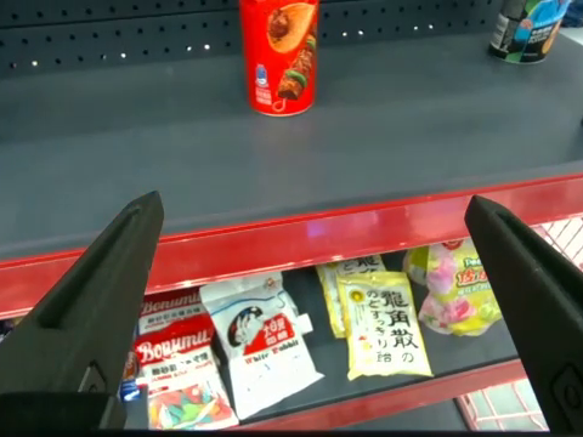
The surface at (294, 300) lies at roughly 72.7 cm from the camera.
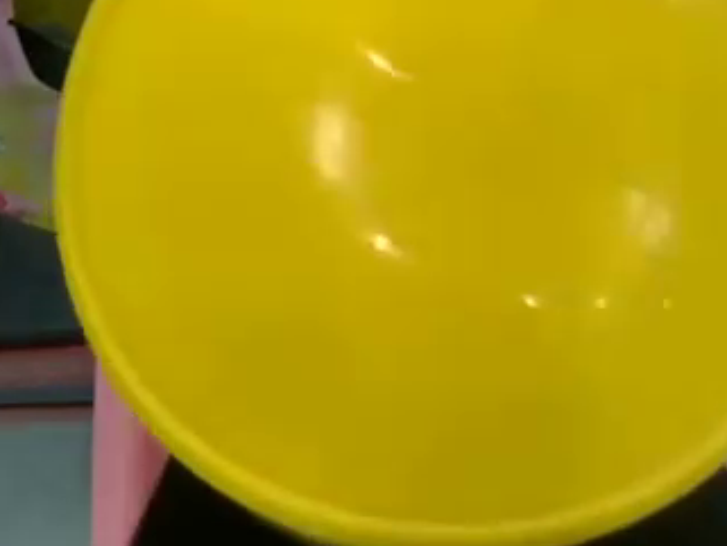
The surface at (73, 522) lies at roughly 94.7 cm from the camera.
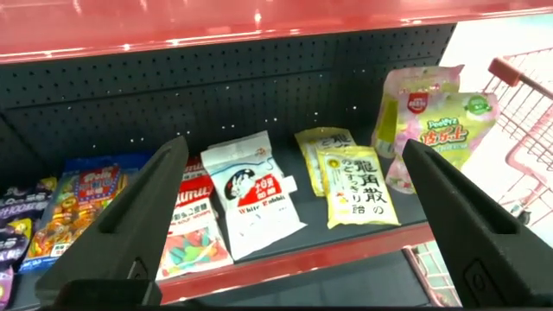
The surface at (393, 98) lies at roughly 53.7 cm from the camera.
